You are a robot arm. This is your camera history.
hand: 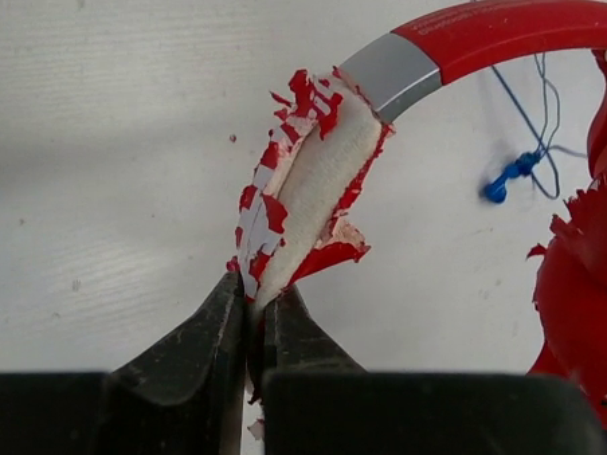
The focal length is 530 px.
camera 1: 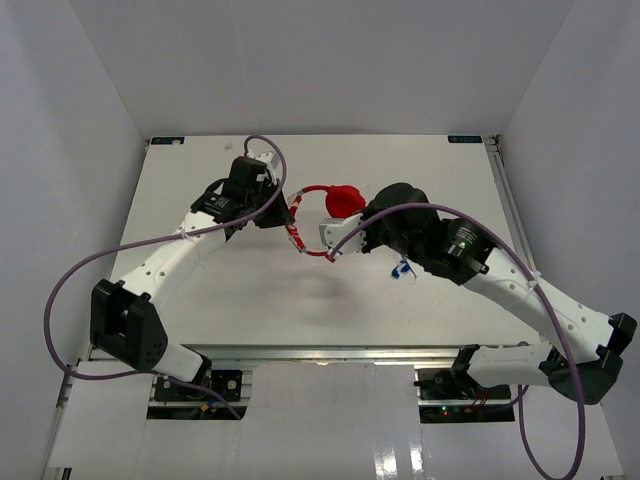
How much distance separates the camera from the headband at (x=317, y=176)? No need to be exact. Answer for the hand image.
11 centimetres
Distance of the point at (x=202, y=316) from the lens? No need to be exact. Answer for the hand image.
11 centimetres
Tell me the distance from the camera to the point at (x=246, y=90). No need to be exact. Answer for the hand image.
31 centimetres
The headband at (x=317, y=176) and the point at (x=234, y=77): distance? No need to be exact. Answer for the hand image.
22 centimetres
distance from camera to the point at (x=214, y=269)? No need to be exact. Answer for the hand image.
32 centimetres
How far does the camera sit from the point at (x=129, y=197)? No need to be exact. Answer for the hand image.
29 centimetres
